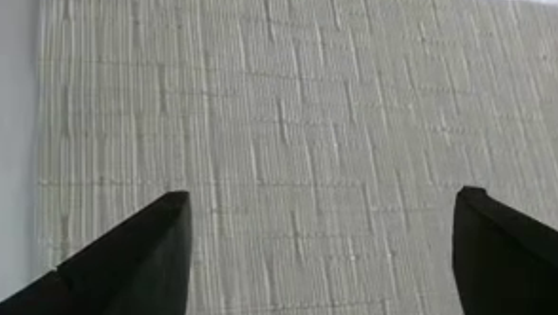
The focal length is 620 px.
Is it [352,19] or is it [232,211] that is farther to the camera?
[352,19]

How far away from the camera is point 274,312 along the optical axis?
0.853 ft

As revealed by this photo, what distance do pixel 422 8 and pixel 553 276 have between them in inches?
11.86

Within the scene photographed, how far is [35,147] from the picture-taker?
0.789 ft

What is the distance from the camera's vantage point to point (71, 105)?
0.252 meters

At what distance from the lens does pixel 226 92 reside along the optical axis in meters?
0.285

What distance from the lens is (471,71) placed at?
357 mm

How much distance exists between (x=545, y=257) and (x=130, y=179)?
0.645 feet

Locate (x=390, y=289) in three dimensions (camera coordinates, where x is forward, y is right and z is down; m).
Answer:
(0.287, 0.051, 0.060)

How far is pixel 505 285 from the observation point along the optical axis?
0.090 m

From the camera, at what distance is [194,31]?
0.288m

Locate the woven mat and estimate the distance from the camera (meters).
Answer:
(319, 143), 0.297 meters

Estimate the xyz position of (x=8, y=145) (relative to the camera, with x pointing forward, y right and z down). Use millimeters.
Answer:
(237, -104, -5)

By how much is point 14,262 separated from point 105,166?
5.0 cm

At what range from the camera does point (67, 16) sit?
0.264 meters

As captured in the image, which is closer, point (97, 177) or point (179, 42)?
point (97, 177)

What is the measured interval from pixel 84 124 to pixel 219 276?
83mm

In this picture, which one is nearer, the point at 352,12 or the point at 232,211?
the point at 232,211
